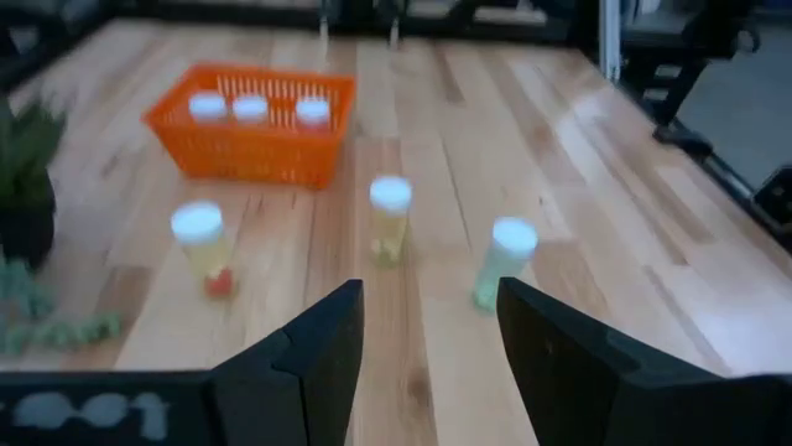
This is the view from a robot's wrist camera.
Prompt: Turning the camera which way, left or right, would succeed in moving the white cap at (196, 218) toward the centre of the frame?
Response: Left

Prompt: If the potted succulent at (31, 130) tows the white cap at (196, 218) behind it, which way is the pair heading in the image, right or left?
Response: Left

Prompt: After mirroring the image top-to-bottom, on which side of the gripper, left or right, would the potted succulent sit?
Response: Left

